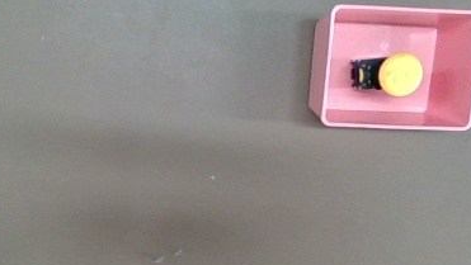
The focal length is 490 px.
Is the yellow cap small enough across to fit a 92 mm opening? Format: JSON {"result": true}
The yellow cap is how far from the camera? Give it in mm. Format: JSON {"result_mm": 435}
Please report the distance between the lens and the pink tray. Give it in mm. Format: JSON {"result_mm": 499}
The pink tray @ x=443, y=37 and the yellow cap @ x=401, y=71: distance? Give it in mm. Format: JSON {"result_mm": 109}
